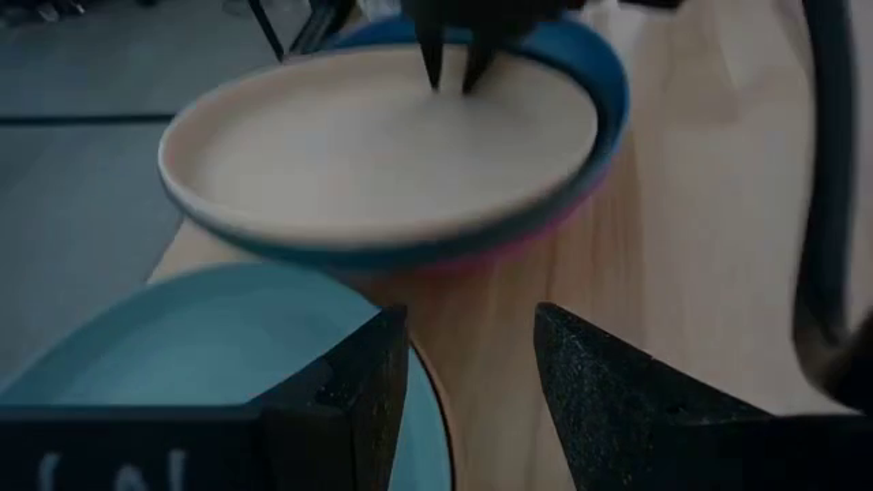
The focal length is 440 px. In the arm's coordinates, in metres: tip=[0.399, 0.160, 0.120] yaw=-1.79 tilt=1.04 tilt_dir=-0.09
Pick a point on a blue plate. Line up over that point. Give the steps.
Blue plate: at (562, 45)
Spot straight below the gripper: (520, 450)
Error right in the image ≈ 0.051 m
Error up in the image ≈ 0.185 m
Image right, in the arm's axes = (cos(yaw), sin(yaw)) = (cos(-1.79), sin(-1.79)) = (-0.217, -0.976)
Image up, in the arm's axes = (-sin(yaw), cos(yaw)) = (0.976, -0.217)
Move = error right × image right + error up × image up = 0.051 × (-0.217, -0.976) + 0.185 × (0.976, -0.217) = (0.169, -0.090) m
Target = tip + move = (0.399, 0.160) + (0.169, -0.090) = (0.568, 0.070) m
Length of the move = √(0.169² + (-0.090)²) = 0.191 m
Lined up before the move (within 0.02 m)? 0.191 ≥ 0.02, so no
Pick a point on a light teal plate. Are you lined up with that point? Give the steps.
Light teal plate: at (208, 338)
Spot straight below the gripper: (520, 450)
Error right in the image ≈ -0.123 m
Error up in the image ≈ 0.034 m
Image right, in the arm's axes = (cos(yaw), sin(yaw)) = (cos(-1.79), sin(-1.79)) = (-0.217, -0.976)
Image up, in the arm's axes = (-sin(yaw), cos(yaw)) = (0.976, -0.217)
Move = error right × image right + error up × image up = -0.123 × (-0.217, -0.976) + 0.034 × (0.976, -0.217) = (0.060, 0.113) m
Target = tip + move = (0.399, 0.160) + (0.060, 0.113) = (0.459, 0.273) m
Length of the move = √(0.060² + 0.113²) = 0.128 m
Lined up (within 0.02 m)? 0.128 ≥ 0.02, so no
